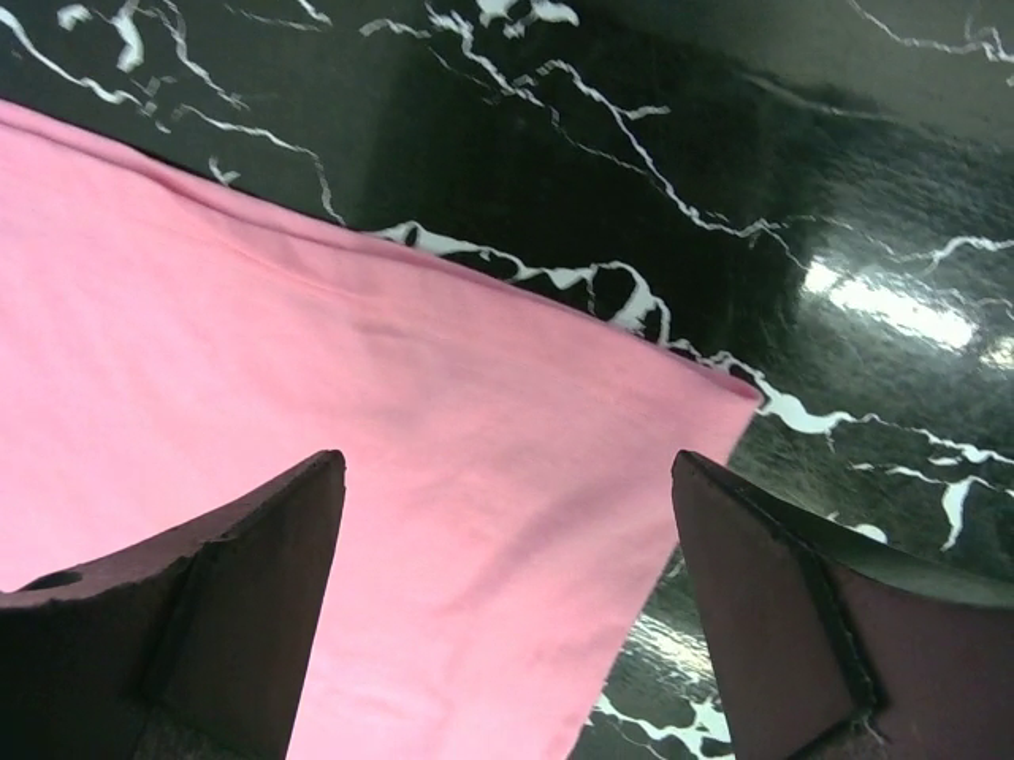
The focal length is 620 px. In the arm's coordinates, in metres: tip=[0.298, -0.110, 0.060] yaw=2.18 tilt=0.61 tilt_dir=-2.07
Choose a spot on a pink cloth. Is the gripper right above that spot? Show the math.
Pink cloth: at (202, 336)
Going straight down, the gripper lands at: (552, 402)
Offset right in the image ≈ -0.128 m
Offset up in the image ≈ 0.012 m
Image right, in the arm's axes = (cos(yaw), sin(yaw)) = (cos(2.18), sin(2.18)) = (-0.572, 0.820)
Image up, in the arm's axes = (-sin(yaw), cos(yaw)) = (-0.820, -0.572)
Move = offset right × image right + offset up × image up = -0.128 × (-0.572, 0.820) + 0.012 × (-0.820, -0.572) = (0.063, -0.112) m
Target = tip + move = (0.298, -0.110) + (0.063, -0.112) = (0.361, -0.222) m
Length of the move = √(0.063² + (-0.112)²) = 0.129 m
Lined up (within 0.02 m)? 0.129 ≥ 0.02, so no
